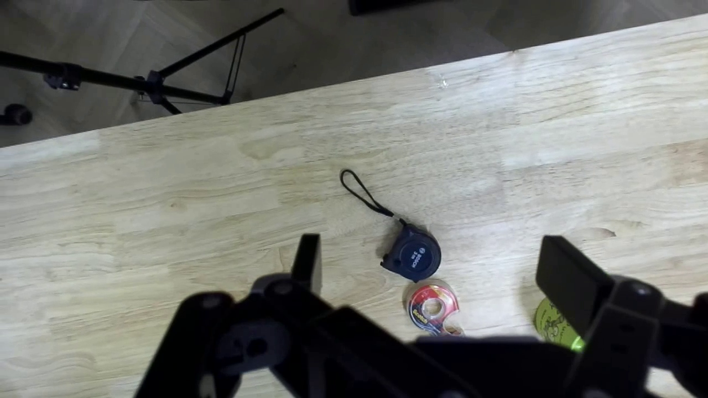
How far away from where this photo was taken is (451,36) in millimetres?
1117

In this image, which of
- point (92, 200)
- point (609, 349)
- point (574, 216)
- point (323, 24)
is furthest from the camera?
point (323, 24)

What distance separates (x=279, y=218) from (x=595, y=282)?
0.435 metres

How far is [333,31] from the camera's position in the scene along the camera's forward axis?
3.721 feet

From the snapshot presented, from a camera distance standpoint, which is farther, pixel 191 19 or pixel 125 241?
pixel 191 19

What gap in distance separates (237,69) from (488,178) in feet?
2.959

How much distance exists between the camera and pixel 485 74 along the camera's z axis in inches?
18.85

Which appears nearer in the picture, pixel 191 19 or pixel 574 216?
pixel 574 216

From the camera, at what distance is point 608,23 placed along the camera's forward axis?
108.2 cm

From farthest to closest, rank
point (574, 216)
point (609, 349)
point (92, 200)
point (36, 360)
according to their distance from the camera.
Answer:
point (36, 360) → point (92, 200) → point (574, 216) → point (609, 349)

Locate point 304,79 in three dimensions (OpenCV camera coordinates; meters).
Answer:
(-0.148, -0.346, 1.157)

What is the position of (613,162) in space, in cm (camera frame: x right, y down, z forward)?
(30.7, -4.6, 48.5)

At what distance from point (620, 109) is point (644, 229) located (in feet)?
0.493

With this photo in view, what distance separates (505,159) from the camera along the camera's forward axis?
49.3 cm

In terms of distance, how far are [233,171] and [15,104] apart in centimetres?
111.6

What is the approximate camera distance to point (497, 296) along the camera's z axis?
52.1 centimetres

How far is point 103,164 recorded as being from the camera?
0.529 metres

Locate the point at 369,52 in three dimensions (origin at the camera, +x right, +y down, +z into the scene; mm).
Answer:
(36, -417, 1136)

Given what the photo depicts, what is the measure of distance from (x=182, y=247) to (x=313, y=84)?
2.429ft

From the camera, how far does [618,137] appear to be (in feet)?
1.574

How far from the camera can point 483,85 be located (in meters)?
0.481

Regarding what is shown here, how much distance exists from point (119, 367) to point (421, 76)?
574 millimetres
